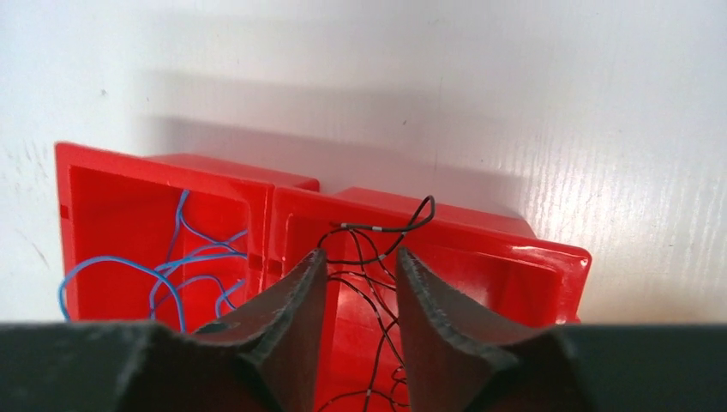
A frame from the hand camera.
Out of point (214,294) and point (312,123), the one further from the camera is point (214,294).
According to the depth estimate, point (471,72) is 19.1 centimetres from the camera.
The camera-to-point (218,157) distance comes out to 24.4 centimetres.
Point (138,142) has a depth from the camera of 26.0 centimetres.
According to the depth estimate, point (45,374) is 3.0 centimetres from the camera.
